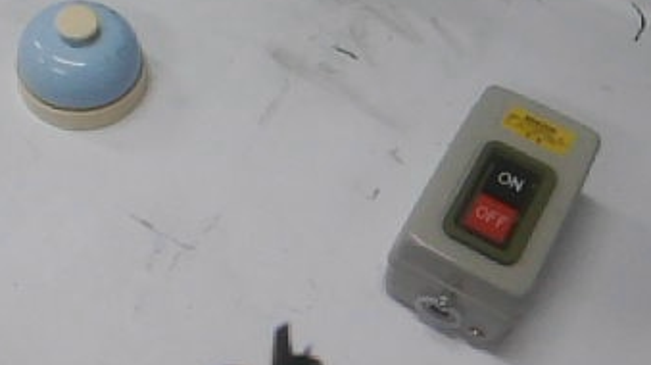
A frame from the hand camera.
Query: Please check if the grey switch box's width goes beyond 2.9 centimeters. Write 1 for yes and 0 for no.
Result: 1
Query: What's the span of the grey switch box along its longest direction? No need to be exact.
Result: 11 centimeters
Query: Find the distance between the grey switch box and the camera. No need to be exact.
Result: 37 centimeters
